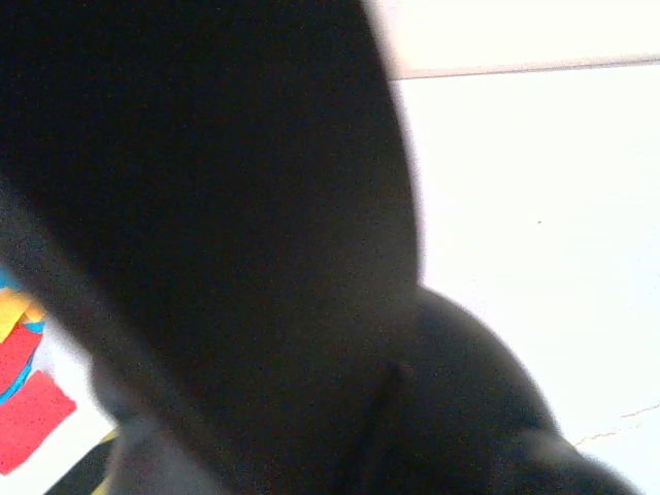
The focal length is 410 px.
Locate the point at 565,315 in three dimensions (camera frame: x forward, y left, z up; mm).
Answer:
(296, -175, -50)

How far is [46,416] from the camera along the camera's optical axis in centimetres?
30.5

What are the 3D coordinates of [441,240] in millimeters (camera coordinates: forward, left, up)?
(349, -98, 6)

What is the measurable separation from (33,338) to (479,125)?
0.471m

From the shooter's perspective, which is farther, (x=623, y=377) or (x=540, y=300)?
(x=540, y=300)

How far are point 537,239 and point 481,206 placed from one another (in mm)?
56

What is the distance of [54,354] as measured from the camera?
335 mm

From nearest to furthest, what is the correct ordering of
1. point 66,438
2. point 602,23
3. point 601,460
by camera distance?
point 601,460
point 66,438
point 602,23

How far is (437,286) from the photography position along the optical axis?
0.324 metres

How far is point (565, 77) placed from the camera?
45.6 cm

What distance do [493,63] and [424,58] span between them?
0.084m

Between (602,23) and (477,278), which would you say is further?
(602,23)

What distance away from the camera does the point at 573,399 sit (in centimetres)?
26.2

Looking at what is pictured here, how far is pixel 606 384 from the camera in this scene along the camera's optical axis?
0.264 m

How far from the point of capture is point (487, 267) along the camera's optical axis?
328 mm

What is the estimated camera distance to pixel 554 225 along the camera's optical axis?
1.122 ft

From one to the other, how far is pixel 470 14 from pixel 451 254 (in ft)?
0.957

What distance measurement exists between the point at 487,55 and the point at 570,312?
33.6 centimetres

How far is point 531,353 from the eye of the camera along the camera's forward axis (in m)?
0.283

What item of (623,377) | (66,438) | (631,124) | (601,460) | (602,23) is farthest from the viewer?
(602,23)

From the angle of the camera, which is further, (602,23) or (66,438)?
(602,23)

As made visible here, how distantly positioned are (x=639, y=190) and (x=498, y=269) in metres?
0.154

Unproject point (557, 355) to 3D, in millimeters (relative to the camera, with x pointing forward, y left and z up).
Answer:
(280, -160, -75)
